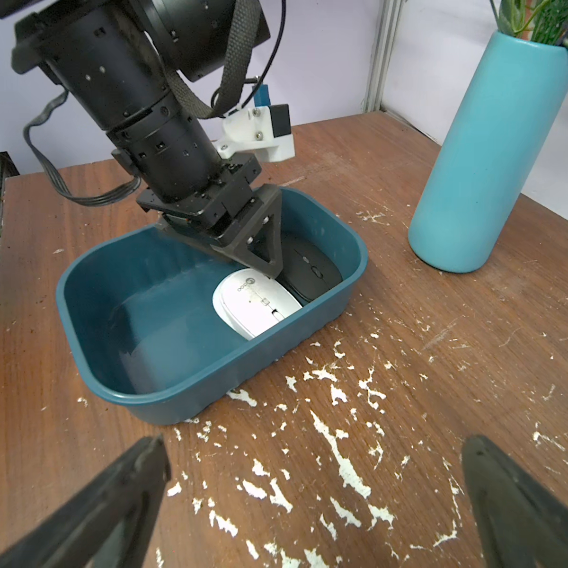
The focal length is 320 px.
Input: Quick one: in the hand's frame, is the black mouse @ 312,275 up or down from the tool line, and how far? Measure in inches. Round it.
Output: down by 2 in
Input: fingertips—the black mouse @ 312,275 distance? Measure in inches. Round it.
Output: 9 in
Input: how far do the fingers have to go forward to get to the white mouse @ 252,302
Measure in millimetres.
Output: 184 mm
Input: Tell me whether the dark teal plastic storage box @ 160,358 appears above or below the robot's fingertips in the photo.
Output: above
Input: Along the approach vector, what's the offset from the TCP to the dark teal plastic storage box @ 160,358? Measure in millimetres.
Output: 155 mm
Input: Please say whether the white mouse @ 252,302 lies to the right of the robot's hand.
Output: no
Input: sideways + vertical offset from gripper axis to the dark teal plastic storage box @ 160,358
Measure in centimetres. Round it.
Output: left by 13 cm, then down by 9 cm
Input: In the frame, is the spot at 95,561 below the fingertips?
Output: yes
